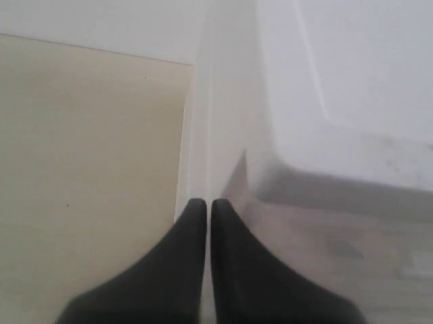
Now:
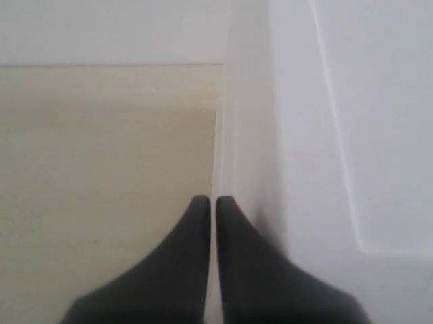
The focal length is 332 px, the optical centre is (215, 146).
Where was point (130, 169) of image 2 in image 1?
[108, 146]
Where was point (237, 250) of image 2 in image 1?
on the gripper
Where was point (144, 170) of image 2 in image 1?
[121, 147]
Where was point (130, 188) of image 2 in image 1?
[106, 162]
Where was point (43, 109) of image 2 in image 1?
[27, 84]
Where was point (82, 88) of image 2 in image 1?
[68, 70]
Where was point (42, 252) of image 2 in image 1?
[9, 211]
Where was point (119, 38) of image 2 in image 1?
[110, 27]
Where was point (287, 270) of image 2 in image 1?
on the gripper
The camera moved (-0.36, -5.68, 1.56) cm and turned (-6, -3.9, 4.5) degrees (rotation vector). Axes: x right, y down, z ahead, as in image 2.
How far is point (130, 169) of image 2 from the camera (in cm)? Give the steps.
In image 1: (108, 146)
Lens distortion: small
Corrected for the turn = (108, 146) rotated by (6, 3.9, -4.5) degrees = (131, 119)
Disparity in y = 119 − 169 = -50 px
Pixels from centre = 119 − 146 = -27 px
Depth = (focal length × move down − pixels from centre × move ahead) / disparity = (332 × (-5.68) − (-27) × 1.56) / (-50) = (-1885.76 − (-42.12)) / (-50) = -1843.64 / (-50) = 36.9 cm
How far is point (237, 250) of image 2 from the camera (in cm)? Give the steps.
In image 1: it moves with the camera, so can't triangulate
Depth ≈ 8.3 cm
